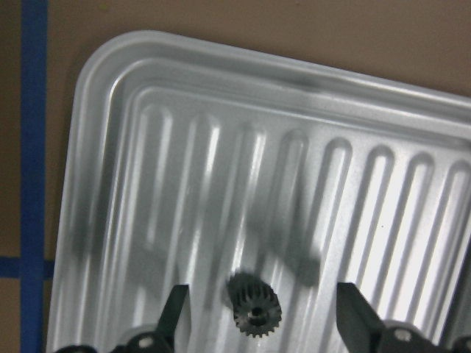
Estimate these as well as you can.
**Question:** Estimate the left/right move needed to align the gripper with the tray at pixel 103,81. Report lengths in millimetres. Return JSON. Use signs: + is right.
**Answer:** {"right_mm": -65}

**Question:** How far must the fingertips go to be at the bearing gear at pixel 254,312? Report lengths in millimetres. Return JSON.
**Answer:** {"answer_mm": 10}

